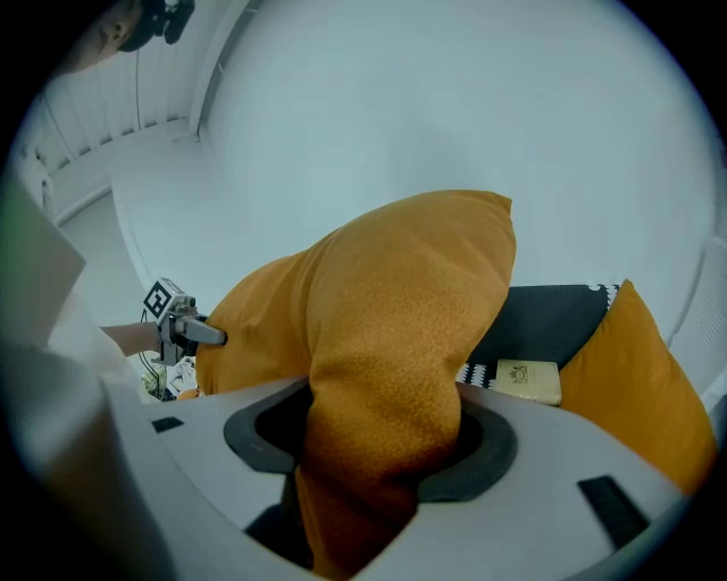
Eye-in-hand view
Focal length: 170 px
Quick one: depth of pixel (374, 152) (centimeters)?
about 51.4 centimeters
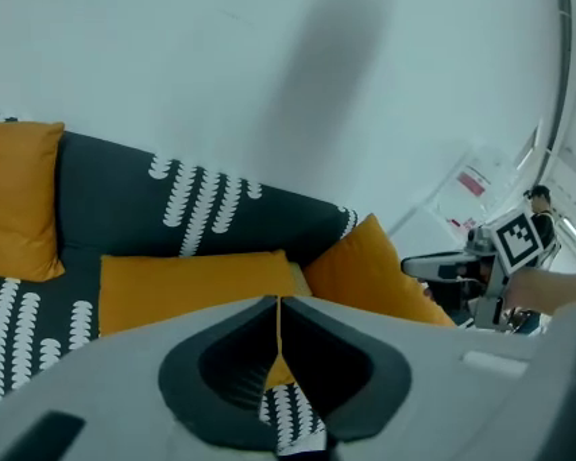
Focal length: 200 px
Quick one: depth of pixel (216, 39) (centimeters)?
about 29.0 centimeters
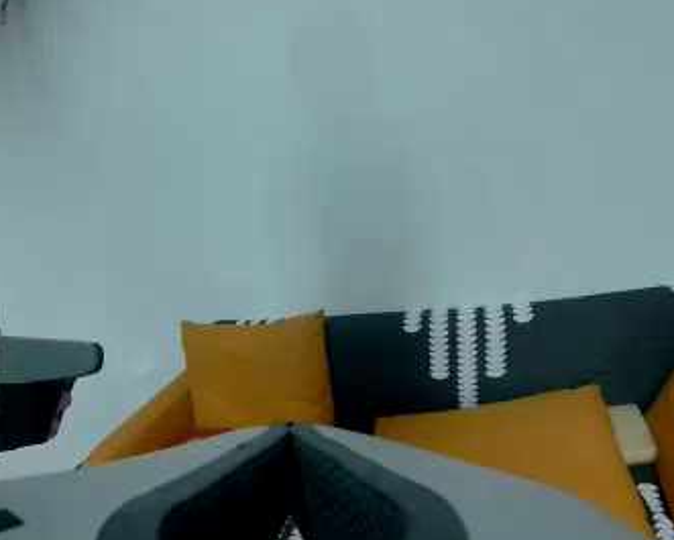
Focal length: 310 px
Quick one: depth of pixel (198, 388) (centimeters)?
about 89.3 centimeters
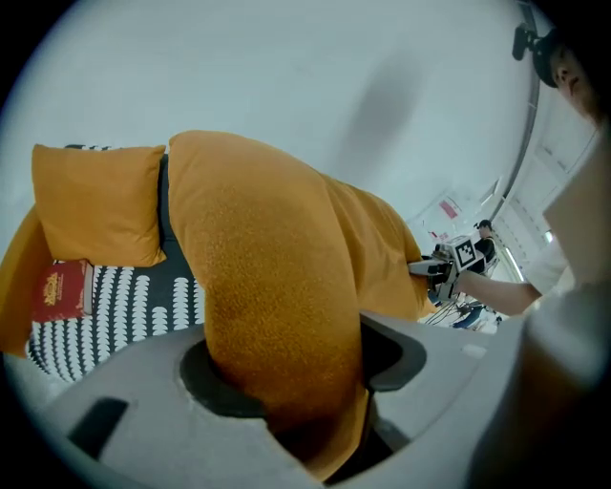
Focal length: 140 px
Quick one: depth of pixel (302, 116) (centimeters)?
about 35.9 centimeters
